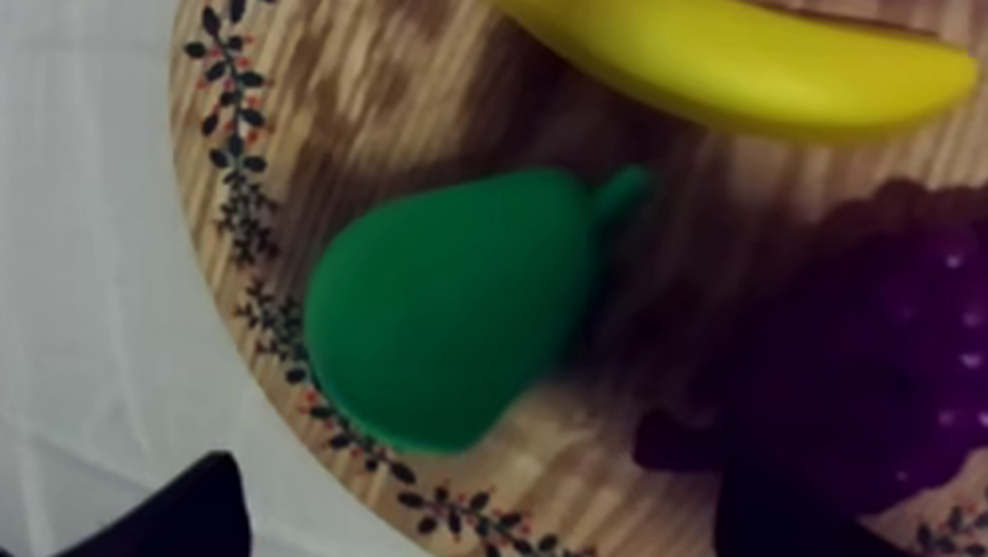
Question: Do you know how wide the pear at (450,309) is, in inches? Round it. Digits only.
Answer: 2

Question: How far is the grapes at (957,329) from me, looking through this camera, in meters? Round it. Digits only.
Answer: 0.14

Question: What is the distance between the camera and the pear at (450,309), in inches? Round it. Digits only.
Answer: 7

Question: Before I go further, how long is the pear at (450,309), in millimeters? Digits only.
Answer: 78

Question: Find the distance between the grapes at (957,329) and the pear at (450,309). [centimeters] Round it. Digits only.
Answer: 11

